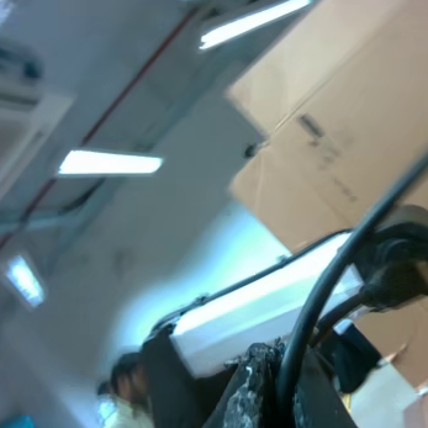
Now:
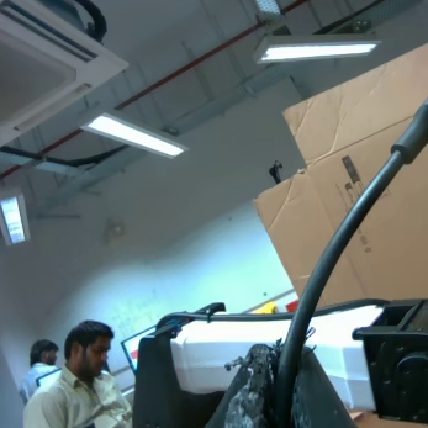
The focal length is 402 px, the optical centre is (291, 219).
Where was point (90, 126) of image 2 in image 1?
[60, 172]
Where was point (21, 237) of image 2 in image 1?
[39, 299]
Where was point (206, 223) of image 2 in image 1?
[207, 225]
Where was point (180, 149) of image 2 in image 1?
[157, 164]
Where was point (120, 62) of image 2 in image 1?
[63, 100]
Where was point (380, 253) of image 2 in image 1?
[367, 198]
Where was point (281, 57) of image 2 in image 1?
[222, 39]
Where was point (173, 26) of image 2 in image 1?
[106, 45]
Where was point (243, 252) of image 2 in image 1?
[252, 239]
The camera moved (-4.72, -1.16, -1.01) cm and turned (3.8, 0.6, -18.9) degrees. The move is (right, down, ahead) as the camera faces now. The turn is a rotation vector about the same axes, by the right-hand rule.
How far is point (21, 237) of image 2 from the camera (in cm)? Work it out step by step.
In image 1: (39, 299)
Lens distortion: small
Corrected for the turn = (39, 299) rotated by (-3.8, -0.6, 18.9) degrees = (14, 239)
Disparity in x = 14 − 21 = -7 px, too small to triangulate
Depth ≈ 399.6 cm
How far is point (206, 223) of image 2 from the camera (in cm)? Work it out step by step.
In image 1: (207, 225)
Lens distortion: small
Corrected for the turn = (207, 225) rotated by (-3.8, -0.6, 18.9) degrees = (201, 223)
Disparity in x = 201 − 206 = -5 px, too small to triangulate
Depth ≈ 426.3 cm
